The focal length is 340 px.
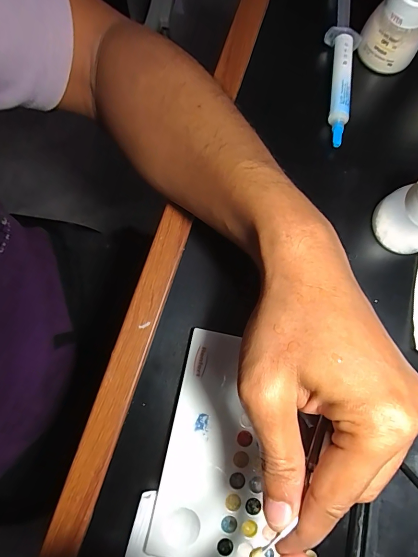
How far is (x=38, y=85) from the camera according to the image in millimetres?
247

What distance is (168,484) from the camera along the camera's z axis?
0.740 ft

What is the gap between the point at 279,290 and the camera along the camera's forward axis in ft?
0.519

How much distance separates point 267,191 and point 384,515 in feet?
0.734

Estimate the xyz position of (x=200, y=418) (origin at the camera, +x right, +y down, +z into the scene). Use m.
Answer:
(-0.006, 0.098, 0.232)

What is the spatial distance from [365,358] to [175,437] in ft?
0.502

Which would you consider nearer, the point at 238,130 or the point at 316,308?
the point at 316,308

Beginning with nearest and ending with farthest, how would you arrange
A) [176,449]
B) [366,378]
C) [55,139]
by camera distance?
[366,378], [176,449], [55,139]

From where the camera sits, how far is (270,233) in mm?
167

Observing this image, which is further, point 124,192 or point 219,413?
point 124,192

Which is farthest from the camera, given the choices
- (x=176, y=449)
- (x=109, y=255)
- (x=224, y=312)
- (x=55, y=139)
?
(x=55, y=139)

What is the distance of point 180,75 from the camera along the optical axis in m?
0.223

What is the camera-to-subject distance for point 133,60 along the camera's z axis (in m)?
0.239

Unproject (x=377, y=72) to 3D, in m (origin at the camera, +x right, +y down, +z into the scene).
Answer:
(0.148, -0.178, 0.304)

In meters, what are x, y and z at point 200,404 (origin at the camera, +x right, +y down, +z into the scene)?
(-0.006, 0.089, 0.235)

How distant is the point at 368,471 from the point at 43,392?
17.09 inches

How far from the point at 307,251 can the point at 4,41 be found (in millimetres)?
219

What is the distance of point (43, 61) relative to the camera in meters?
0.243

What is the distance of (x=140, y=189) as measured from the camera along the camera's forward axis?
1.135m

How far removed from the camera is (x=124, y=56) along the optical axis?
0.801 ft

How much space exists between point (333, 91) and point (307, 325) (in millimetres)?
231

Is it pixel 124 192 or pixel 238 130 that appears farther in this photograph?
pixel 124 192
